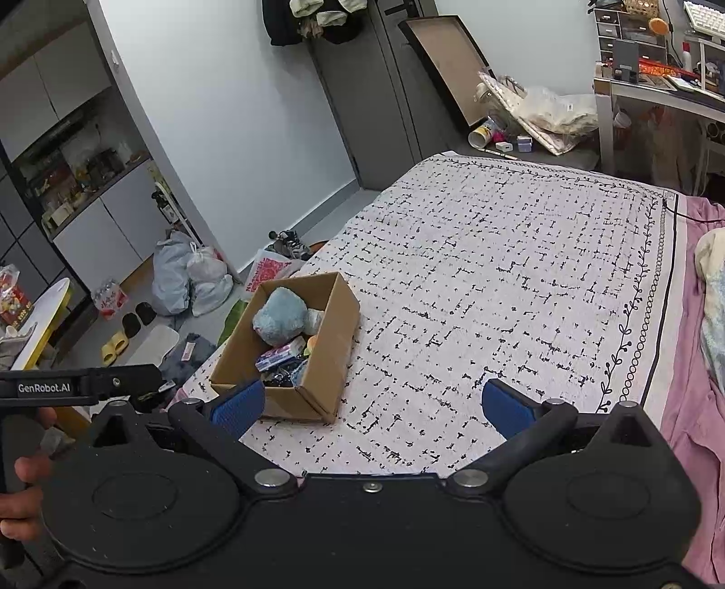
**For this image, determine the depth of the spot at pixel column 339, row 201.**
183.0 cm

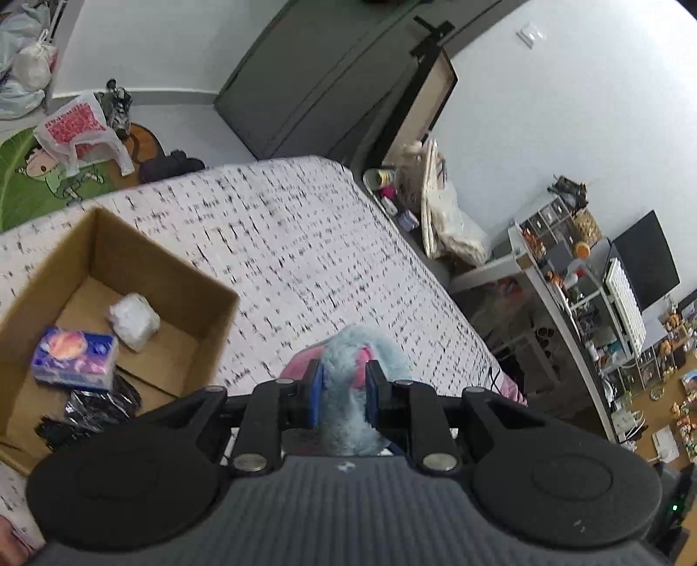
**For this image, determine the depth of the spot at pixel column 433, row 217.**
87.8 cm

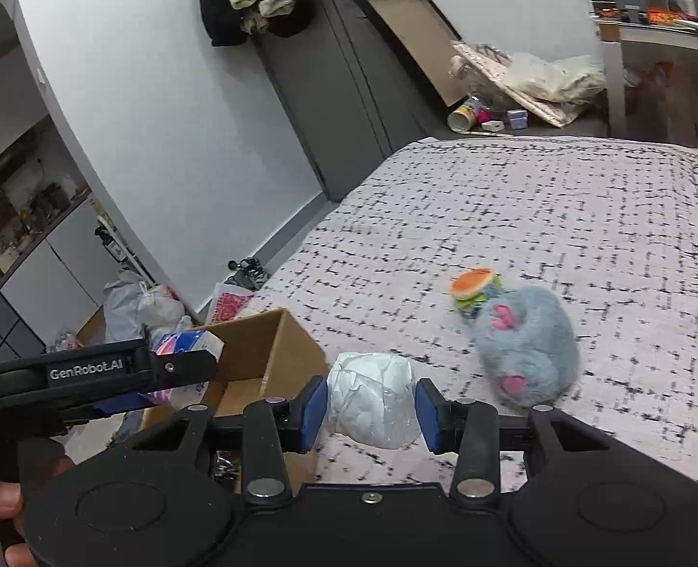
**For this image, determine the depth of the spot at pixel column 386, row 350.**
35.9 cm

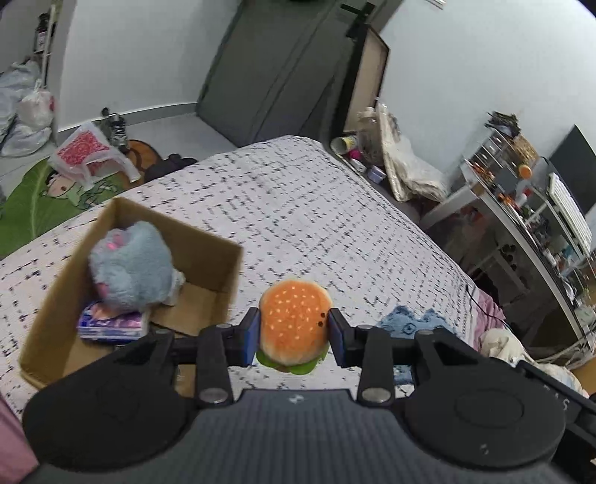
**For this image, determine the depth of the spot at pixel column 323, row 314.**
14.3 cm

